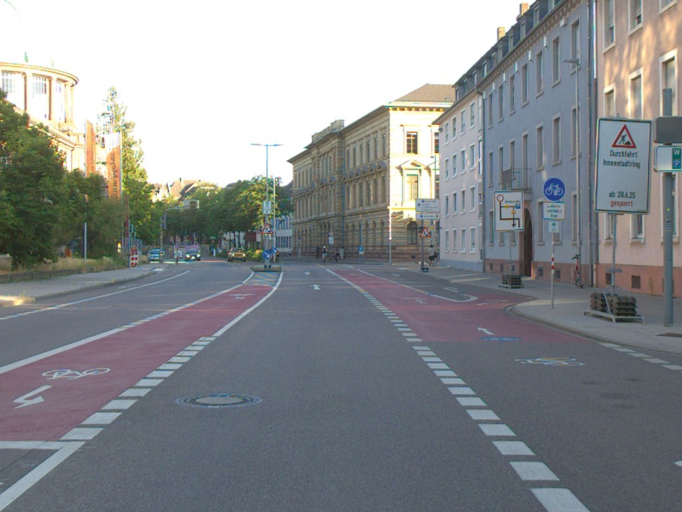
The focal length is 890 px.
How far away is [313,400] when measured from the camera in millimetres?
9025

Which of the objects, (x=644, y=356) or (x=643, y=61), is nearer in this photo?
(x=644, y=356)

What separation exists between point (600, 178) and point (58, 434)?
49.6 feet

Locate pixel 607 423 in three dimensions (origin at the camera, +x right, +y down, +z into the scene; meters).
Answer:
(2.36, 1.41, 7.87)

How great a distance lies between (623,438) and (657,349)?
7.29 m

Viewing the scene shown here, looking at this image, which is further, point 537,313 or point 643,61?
point 643,61

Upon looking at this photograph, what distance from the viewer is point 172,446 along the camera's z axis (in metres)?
6.92

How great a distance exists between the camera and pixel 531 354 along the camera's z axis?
1316 cm

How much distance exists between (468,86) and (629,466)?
6125cm

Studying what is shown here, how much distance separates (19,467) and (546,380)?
6.21m

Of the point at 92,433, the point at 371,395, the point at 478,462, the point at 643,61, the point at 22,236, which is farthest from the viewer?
the point at 22,236

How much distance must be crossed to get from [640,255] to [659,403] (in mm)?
22071

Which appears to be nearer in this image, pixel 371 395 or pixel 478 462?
pixel 478 462

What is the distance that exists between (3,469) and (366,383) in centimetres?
476

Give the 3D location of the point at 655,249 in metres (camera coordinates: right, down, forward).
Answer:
(10.08, -0.21, 28.37)

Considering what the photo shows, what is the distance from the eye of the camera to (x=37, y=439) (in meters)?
7.14

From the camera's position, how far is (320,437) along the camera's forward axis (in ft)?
23.8

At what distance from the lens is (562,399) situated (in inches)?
359

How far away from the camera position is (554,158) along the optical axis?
4009 centimetres

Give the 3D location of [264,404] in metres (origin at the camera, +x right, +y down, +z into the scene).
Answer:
(-0.74, 1.36, 8.67)

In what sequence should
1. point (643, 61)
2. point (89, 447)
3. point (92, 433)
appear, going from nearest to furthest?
point (89, 447) → point (92, 433) → point (643, 61)

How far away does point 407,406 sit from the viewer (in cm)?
866

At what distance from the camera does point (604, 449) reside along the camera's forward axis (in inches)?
270
